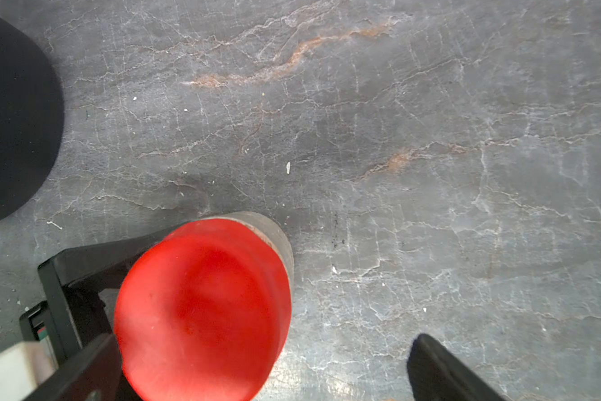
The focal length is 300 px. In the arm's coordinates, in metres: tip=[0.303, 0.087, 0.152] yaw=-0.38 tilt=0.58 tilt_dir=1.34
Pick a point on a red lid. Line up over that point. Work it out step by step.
Red lid: pixel (203, 312)
Where the gripper would land: (271, 330)
Error right in the image ≈ -0.025 m
Error up in the image ≈ 0.006 m
Image right, in the arm's axes = (cos(yaw), sin(yaw)) = (cos(-0.38), sin(-0.38)) = (0.929, -0.371)
Image up, in the arm's axes = (-sin(yaw), cos(yaw)) = (0.371, 0.929)
Move = error right * image right + error up * image up = -0.025 * (0.929, -0.371) + 0.006 * (0.371, 0.929) = (-0.021, 0.015) m
New position = tip + move = (0.303, 0.087) + (-0.021, 0.015) = (0.282, 0.102) m
Distance to move = sqrt((-0.021)^2 + 0.015^2) = 0.026 m
Lined up already (within 0.02 m)? 0.026 >= 0.02, so no
